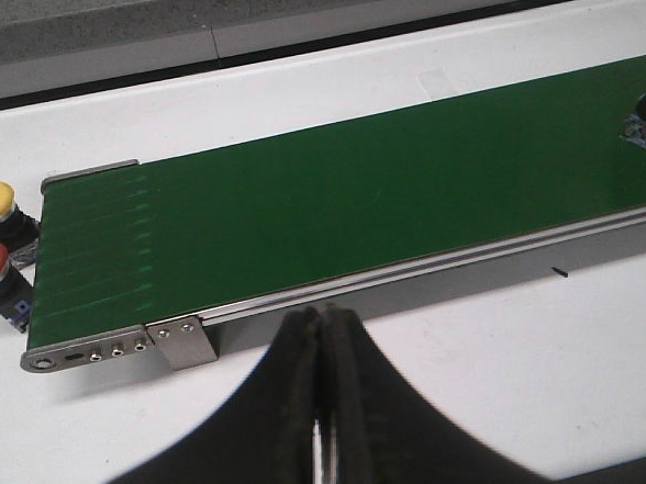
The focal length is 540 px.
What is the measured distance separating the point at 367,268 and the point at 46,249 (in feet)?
0.76

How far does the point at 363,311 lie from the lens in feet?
1.40

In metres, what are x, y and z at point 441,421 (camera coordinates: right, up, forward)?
(0.016, -0.025, 0.076)

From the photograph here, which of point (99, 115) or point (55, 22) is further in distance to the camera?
point (99, 115)

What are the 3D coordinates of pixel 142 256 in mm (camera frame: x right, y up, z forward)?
(-129, -10, 384)

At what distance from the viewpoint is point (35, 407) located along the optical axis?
39.7 cm

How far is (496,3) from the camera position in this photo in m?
0.64

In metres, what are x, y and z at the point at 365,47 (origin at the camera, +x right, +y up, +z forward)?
(0.050, 0.228, 0.626)

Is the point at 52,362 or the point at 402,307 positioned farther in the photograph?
the point at 402,307

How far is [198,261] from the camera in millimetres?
378

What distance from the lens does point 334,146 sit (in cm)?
43.6

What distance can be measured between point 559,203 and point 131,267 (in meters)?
0.31

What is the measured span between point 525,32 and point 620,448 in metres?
0.46

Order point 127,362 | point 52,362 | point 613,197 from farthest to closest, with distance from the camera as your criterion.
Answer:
point 127,362 → point 613,197 → point 52,362

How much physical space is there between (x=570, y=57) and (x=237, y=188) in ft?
1.36

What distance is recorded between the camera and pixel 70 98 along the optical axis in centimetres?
60.2

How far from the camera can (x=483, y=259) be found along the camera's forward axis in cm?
38.7

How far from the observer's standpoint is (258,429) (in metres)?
0.07

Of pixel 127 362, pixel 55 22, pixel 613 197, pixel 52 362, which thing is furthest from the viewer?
pixel 55 22

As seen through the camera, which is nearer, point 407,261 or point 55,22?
point 407,261

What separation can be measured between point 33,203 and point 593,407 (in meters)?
0.50

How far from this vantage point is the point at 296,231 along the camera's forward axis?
1.276 ft

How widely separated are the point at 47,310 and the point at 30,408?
0.09 m
